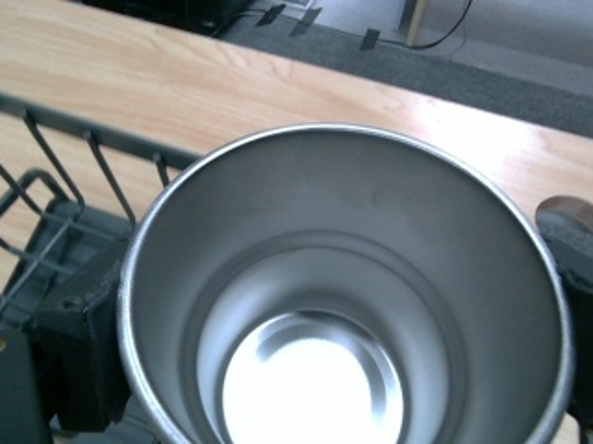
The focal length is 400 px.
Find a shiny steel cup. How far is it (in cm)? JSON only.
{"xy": [343, 308], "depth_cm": 11.8}
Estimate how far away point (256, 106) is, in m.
0.294
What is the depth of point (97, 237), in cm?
18.1
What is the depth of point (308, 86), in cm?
30.8
